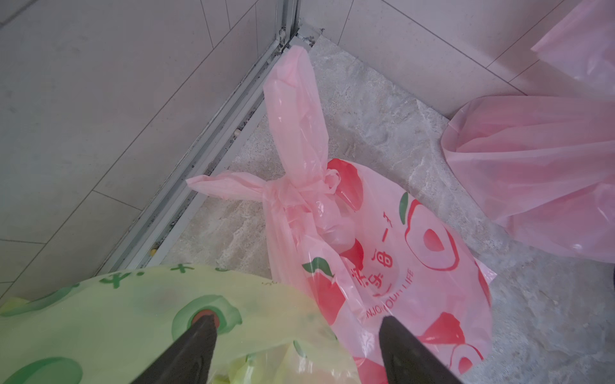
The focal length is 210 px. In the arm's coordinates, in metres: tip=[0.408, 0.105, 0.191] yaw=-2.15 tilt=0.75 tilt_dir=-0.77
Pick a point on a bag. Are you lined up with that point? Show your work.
Bag: at (528, 148)
Spot straight below the gripper: (275, 283)
Error right in the image ≈ 0.265 m
Error up in the image ≈ 0.134 m
Image right, in the arm's axes = (cos(yaw), sin(yaw)) = (cos(-2.15), sin(-2.15)) = (-0.547, -0.837)
Image up, in the arm's axes = (-sin(yaw), cos(yaw)) = (0.837, -0.547)
Move = error right × image right + error up × image up = 0.265 × (-0.547, -0.837) + 0.134 × (0.837, -0.547) = (-0.033, -0.295) m
Target = tip + move = (0.408, 0.105) + (-0.033, -0.295) = (0.375, -0.190) m
Distance to move = √((-0.033)² + (-0.295)²) = 0.297 m
Lined up (within 0.02 m)? 0.297 ≥ 0.02, so no
